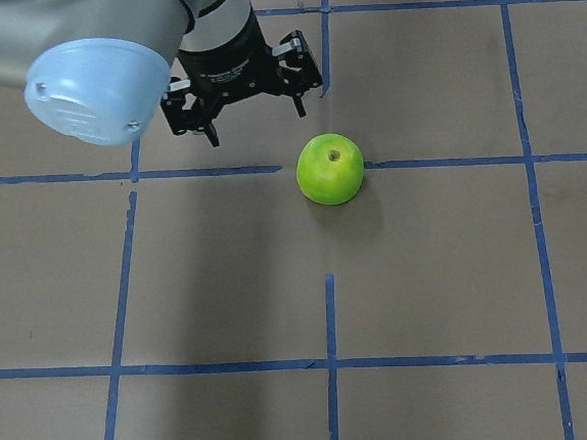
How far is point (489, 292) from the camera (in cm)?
80.7
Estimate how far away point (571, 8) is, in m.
0.959
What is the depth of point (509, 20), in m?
0.953
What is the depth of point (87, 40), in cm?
40.9
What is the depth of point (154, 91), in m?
0.435
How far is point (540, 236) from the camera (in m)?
0.832
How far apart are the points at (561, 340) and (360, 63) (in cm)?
42.2
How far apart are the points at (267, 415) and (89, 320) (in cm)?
23.4
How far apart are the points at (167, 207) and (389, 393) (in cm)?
34.2
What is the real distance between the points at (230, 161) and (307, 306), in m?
0.211
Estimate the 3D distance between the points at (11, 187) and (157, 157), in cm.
18.8
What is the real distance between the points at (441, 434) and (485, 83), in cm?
43.5
